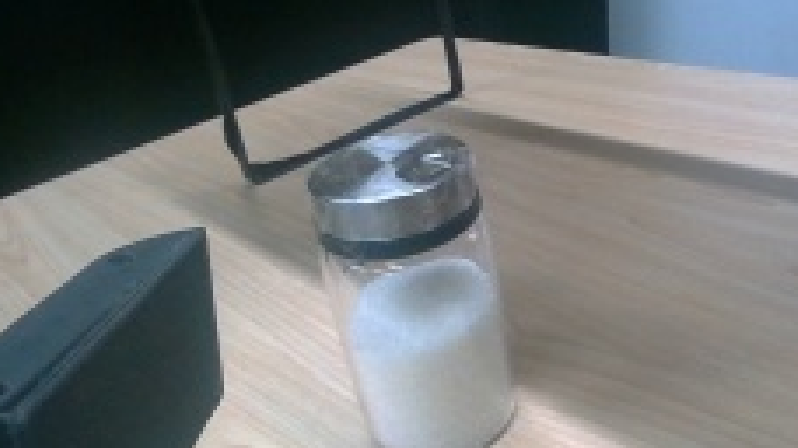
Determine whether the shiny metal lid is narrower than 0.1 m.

yes

